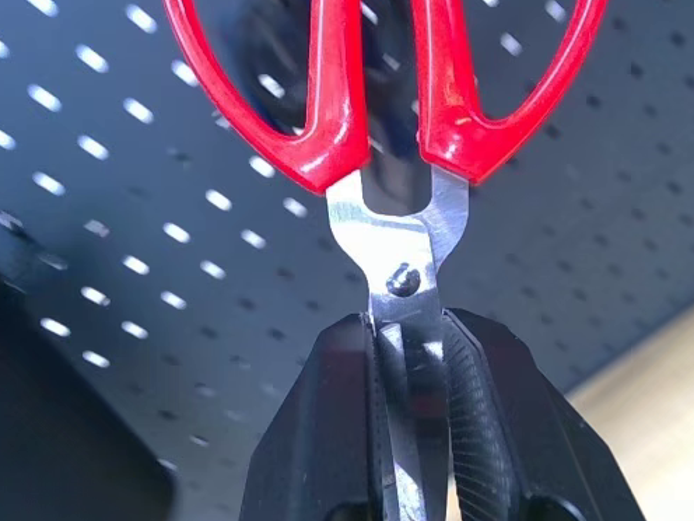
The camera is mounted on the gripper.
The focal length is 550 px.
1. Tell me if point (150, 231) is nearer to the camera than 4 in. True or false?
False.
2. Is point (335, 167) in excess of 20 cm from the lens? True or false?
False.
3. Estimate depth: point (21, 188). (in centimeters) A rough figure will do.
22
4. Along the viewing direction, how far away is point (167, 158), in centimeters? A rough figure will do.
22
